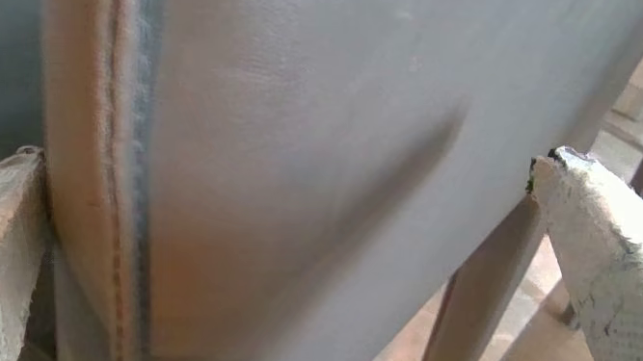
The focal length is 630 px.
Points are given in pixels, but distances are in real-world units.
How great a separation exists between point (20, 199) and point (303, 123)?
0.051 meters

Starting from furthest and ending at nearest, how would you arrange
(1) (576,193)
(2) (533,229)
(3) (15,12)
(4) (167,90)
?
(2) (533,229)
(3) (15,12)
(1) (576,193)
(4) (167,90)

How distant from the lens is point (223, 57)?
0.285 ft

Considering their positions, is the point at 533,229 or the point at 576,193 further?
the point at 533,229

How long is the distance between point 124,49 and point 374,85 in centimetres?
5.7

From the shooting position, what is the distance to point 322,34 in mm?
100

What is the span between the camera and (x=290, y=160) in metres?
0.113

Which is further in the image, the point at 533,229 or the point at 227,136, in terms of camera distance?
the point at 533,229

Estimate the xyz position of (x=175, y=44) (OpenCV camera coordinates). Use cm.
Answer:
(-1.9, -1.8, 8.1)

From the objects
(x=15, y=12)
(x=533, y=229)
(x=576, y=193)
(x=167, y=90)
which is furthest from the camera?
(x=533, y=229)

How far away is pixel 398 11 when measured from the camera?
116 millimetres

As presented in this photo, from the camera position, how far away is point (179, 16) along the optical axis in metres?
0.079

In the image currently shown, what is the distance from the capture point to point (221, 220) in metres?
0.108

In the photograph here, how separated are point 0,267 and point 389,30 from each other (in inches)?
3.07

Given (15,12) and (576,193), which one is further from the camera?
(15,12)

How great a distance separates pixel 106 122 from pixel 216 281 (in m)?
0.043

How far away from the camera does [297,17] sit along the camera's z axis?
3.68 inches

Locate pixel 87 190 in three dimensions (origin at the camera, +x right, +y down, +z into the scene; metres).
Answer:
(-0.036, 0.001, 0.093)

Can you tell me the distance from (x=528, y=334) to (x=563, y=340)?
5.2 cm

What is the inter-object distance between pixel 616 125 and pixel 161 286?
1.360 m

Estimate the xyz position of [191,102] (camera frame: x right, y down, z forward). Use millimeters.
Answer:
(-19, -11, 88)

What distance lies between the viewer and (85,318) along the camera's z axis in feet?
0.366

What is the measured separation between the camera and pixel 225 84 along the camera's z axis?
90 millimetres
